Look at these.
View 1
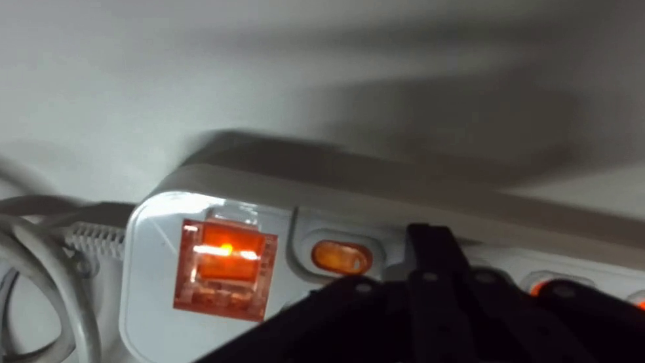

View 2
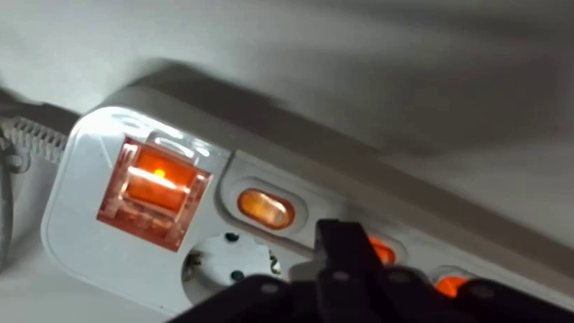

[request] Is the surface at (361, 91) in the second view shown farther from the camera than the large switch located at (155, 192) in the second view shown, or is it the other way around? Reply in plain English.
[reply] It's the surface at (361, 91) in the second view shown.
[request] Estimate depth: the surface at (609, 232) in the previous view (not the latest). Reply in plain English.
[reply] The surface at (609, 232) in the previous view (not the latest) sits about 20.7 centimeters away.
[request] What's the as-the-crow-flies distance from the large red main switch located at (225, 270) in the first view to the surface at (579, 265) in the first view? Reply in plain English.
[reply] Estimated: 13.1 centimeters.
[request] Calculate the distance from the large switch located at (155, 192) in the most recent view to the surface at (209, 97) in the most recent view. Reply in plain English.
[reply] Close to 4.9 centimeters.
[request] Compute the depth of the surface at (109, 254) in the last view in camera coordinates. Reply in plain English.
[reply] Somewhere near 19.0 centimeters.
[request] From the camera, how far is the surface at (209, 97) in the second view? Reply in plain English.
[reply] 21.2 centimeters.
